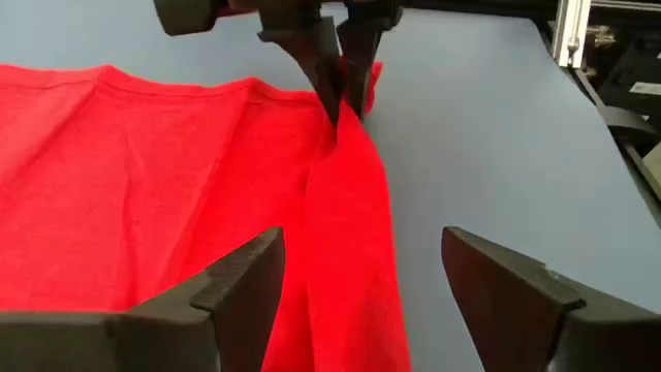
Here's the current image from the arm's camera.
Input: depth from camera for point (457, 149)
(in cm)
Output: around 24.8 centimetres
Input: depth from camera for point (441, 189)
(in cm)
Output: around 22.1 centimetres
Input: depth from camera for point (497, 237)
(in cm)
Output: around 19.7 centimetres
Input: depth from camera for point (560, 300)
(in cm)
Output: around 6.1 centimetres
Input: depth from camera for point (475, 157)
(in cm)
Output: around 24.2 centimetres
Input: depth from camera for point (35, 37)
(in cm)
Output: around 35.2 centimetres
